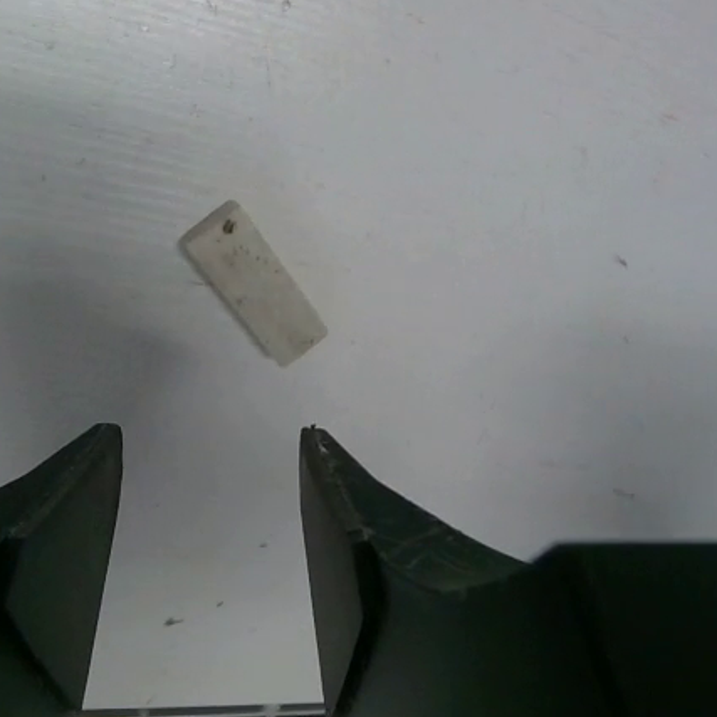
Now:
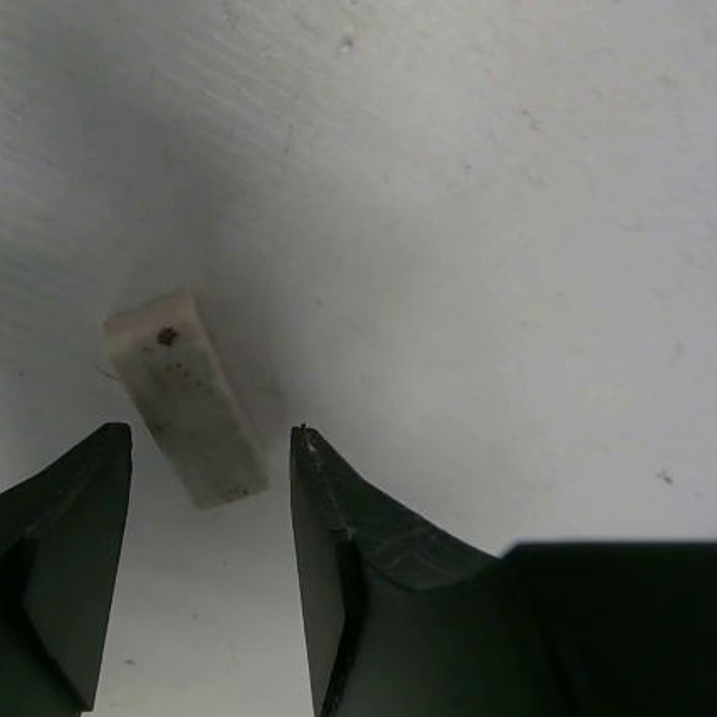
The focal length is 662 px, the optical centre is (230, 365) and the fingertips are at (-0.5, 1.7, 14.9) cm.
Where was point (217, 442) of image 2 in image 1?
[282, 303]
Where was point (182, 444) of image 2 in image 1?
[257, 311]
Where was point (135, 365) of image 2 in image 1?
[210, 254]
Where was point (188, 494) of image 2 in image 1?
[271, 353]
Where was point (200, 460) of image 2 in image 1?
[274, 322]
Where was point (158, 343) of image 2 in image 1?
[223, 233]
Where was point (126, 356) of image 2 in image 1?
[203, 249]
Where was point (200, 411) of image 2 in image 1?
[264, 281]
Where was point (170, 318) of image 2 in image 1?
[226, 214]
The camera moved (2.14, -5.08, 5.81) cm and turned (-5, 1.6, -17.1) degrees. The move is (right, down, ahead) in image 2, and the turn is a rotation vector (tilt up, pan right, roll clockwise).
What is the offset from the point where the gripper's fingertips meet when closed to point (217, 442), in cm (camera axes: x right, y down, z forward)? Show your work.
Match in image 1: (282, 303)
Lens distortion: small
With the camera's turn undone = (282, 303) rotated by (5, -1.6, 17.1) degrees = (289, 261)
Parallax in y = 261 − 442 = -181 px
Pixels from centre = 261 − 365 = -104 px
Depth = (focal length × move down − pixels from centre × move ahead) / parallax = (662 × (-5.08) − (-104) × 5.81) / (-181) = (-3362.96 − (-604.24)) / (-181) = -2758.72 / (-181) = 15.2 cm
Right of the camera = (x − centre x) × depth / focal length = (217 − 230) × 15.2 / 662 = -0.3 cm
Down from the camera = (y − centre y) × depth / focal length = (442 − 365) × 15.2 / 662 = 1.8 cm
From the fingertips = (right, down, depth) − fingertips = (-0.3, 1.8, 15.2) − (-0.5, 1.7, 14.9) = (0.2, 0.1, 0.3) cm
Would the fingertips close on that exact spot? yes
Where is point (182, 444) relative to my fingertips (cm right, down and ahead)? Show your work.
Match in image 1: (257, 311)
Lens distortion: small
With the camera's turn undone = (257, 311) rotated by (5, -1.6, 17.1) degrees = (262, 261)
Parallax in y = 261 − 444 = -183 px
Pixels from centre = 261 − 365 = -104 px
Depth = (focal length × move down − pixels from centre × move ahead) / parallax = (662 × (-5.08) − (-104) × 5.81) / (-183) = (-3362.96 − (-604.24)) / (-183) = -2758.72 / (-183) = 15.1 cm
Right of the camera = (x − centre x) × depth / focal length = (182 − 230) × 15.1 / 662 = -1.1 cm
Down from the camera = (y − centre y) × depth / focal length = (444 − 365) × 15.1 / 662 = 1.8 cm
From the fingertips = (right, down, depth) − fingertips = (-1.1, 1.8, 15.1) − (-0.5, 1.7, 14.9) = (-0.6, 0.1, 0.2) cm
Would the fingertips close on that exact spot? yes
